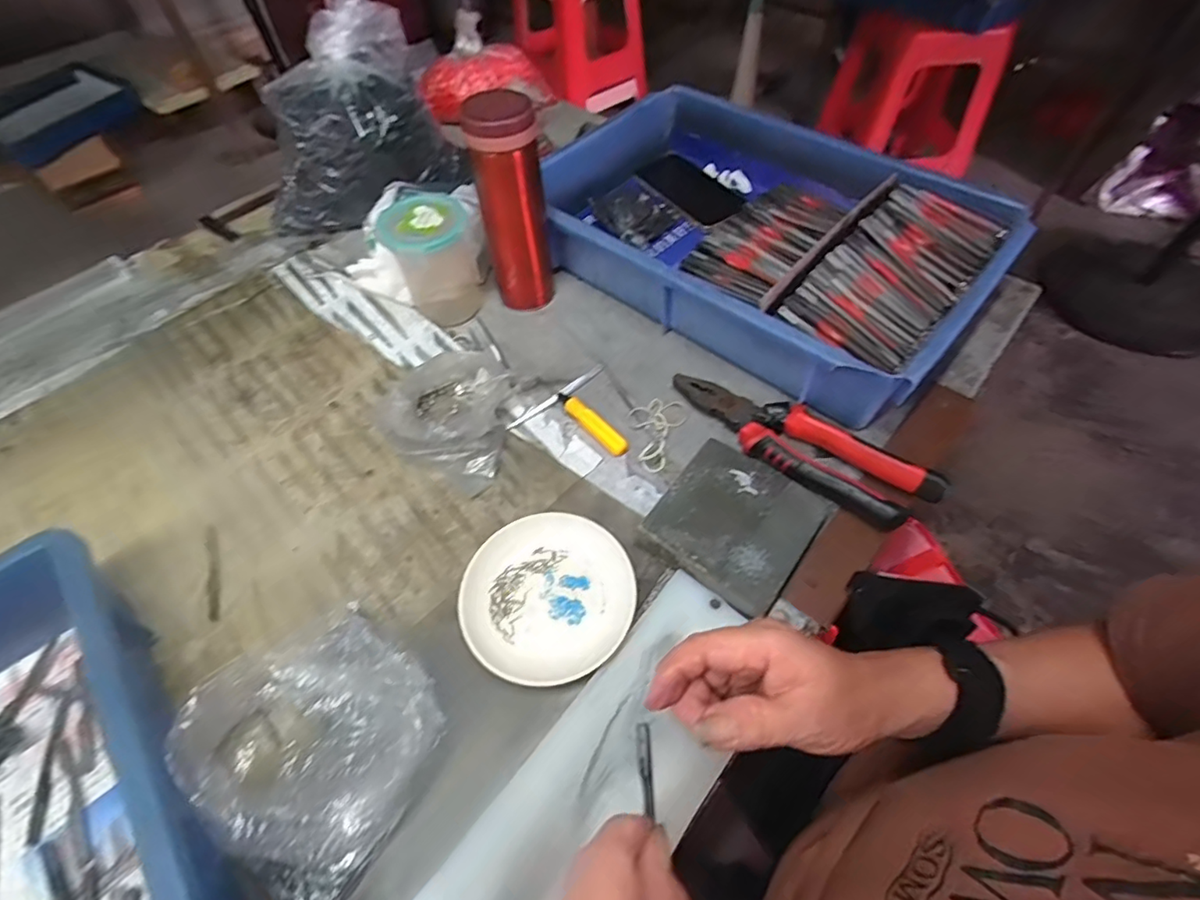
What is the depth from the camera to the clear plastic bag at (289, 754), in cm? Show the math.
Edges: (210, 834), (431, 675)
Real span parallel to the image plane ~ 16.2 cm
Apparent span = sqrt((431 - 210)**2 + (834 - 675)**2) = 272 px
Focal length ~ 560 px
Distance from the camera = focal length * real span / apparent span = 560 * 16.2 / 272 = 33.4 cm
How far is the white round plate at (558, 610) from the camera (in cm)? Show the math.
Edges: (457, 599), (637, 599)
Real span parallel to the image plane ~ 12.7 cm
Apparent span = 637 - 457 = 180 px
Distance from the camera = focal length * real span / apparent span = 560 * 12.7 / 180 = 39.5 cm
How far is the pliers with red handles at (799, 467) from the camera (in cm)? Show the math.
Edges: (676, 374), (934, 502)
Real span parallel to the image plane ~ 23.5 cm
Apparent span = sqrt((934 - 676)**2 + (502 - 374)**2) = 288 px
Distance from the camera = focal length * real span / apparent span = 560 * 23.5 / 288 = 45.7 cm
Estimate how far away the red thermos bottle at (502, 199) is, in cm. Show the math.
Edges: (491, 90), (541, 308)
Real span parallel to the image plane ~ 21.1 cm
Apparent span = sqrt((541 - 491)**2 + (308 - 90)**2) = 224 px
Distance from the camera = focal length * real span / apparent span = 560 * 21.1 / 224 = 52.8 cm
